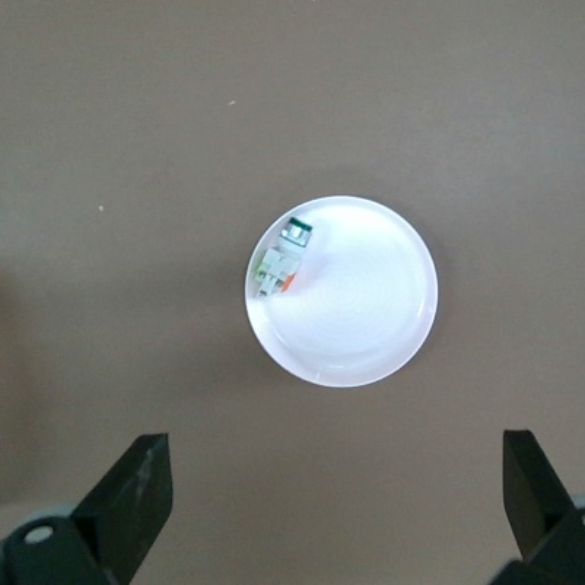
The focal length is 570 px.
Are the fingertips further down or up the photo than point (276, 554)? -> up
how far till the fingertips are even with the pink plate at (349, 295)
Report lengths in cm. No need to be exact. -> 39
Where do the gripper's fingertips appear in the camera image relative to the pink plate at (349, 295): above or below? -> below
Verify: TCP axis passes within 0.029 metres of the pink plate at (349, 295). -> no
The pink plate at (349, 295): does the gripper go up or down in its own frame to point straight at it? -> down
